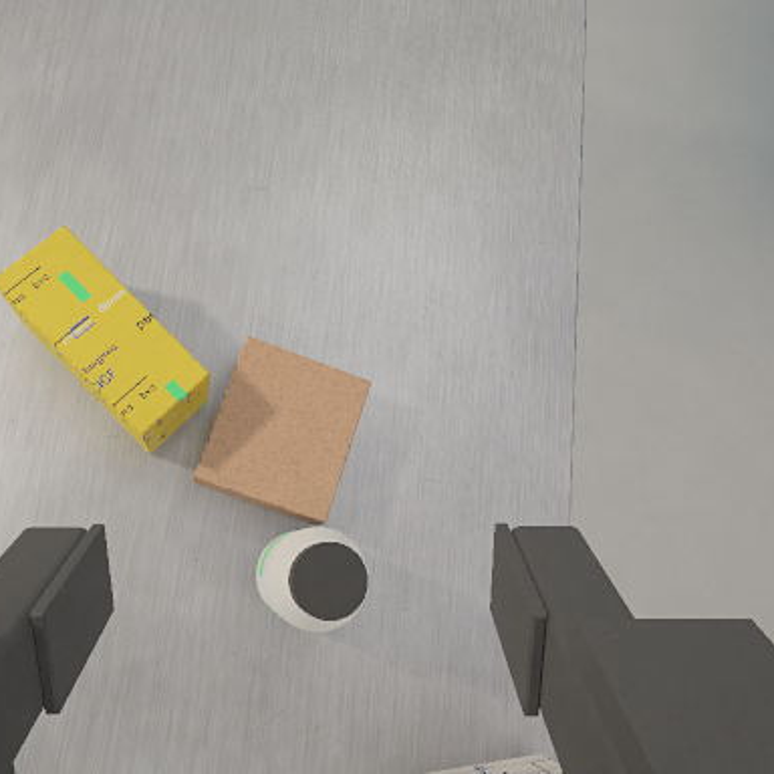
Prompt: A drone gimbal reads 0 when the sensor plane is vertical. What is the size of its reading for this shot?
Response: about 70 deg

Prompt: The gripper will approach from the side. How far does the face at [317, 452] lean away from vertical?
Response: about 90 deg

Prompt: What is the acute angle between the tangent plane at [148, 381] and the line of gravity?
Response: about 90 deg

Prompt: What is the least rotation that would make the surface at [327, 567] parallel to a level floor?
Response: about 0 deg

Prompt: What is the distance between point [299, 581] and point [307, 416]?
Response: about 0.10 meters

